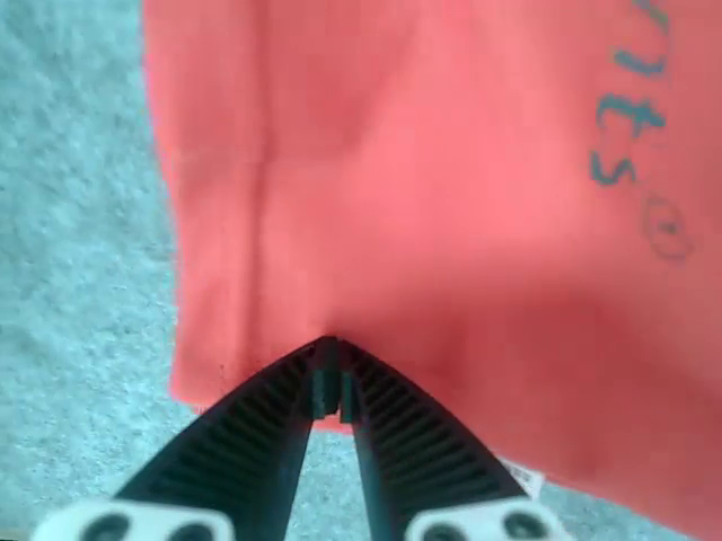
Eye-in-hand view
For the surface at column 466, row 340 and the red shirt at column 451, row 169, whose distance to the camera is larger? I'd go with the surface at column 466, row 340.
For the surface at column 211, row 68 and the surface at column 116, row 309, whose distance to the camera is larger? I'd go with the surface at column 116, row 309.
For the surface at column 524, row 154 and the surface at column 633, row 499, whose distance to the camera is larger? I'd go with the surface at column 633, row 499.
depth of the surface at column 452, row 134 It's 111 millimetres away.
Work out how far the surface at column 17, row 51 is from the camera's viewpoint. Around 112 millimetres.
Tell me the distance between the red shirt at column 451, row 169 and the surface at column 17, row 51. I'd say 100 millimetres.
